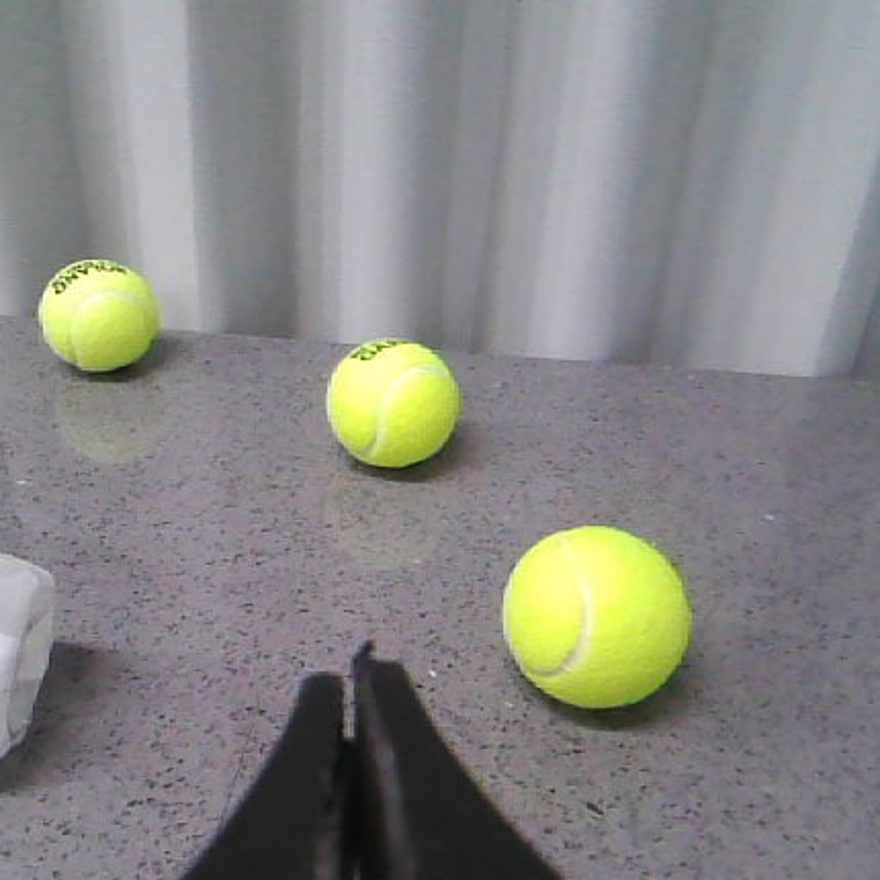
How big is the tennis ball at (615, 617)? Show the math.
Actual span: about 6.6 cm
Edges: (504, 617), (690, 617)
Span in the image = 690 - 504 = 186 px
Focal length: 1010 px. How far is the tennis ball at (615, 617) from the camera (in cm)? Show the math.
Depth = focal length * actual span / span in the image = 1010 * 6.6 / 186 = 35.8 cm
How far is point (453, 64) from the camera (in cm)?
58.7
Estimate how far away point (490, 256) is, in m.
0.658
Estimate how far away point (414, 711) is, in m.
0.101
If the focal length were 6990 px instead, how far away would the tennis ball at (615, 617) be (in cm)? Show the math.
Depth = focal length * actual span / span in the image = 6990 * 6.6 / 186 = 248.0 cm
